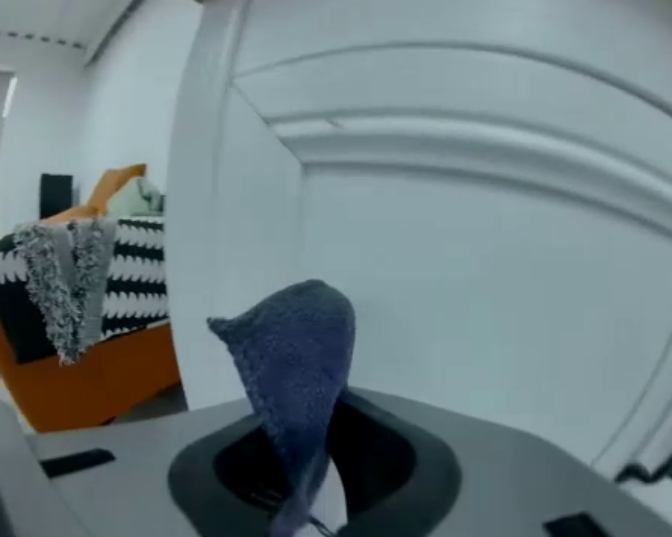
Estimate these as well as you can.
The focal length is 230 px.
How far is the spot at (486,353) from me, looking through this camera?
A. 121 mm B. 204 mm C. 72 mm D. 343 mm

C. 72 mm

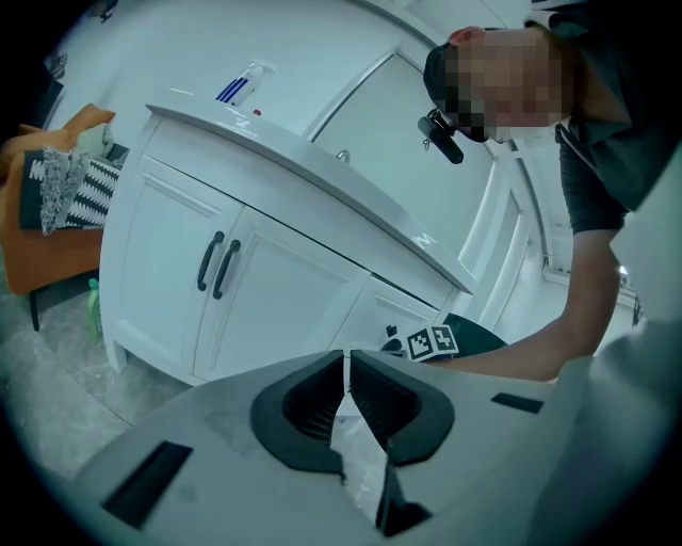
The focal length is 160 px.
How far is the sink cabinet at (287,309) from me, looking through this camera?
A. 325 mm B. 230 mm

A. 325 mm

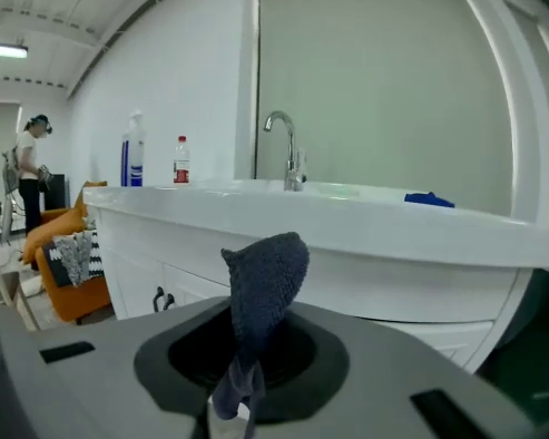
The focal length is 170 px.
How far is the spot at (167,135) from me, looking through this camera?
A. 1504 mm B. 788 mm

B. 788 mm

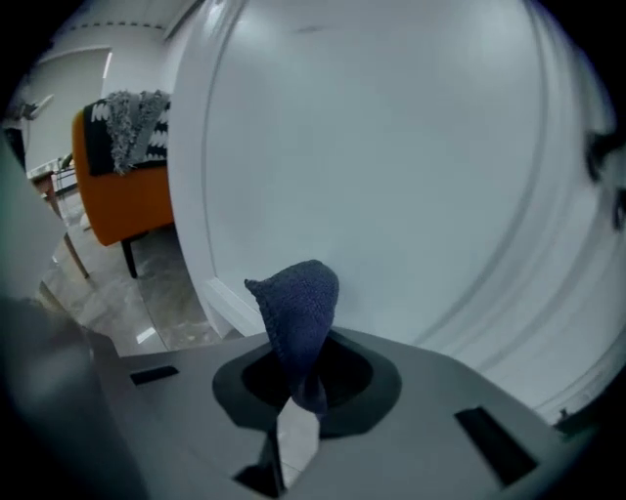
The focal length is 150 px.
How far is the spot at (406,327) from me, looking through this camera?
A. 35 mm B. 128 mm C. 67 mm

C. 67 mm

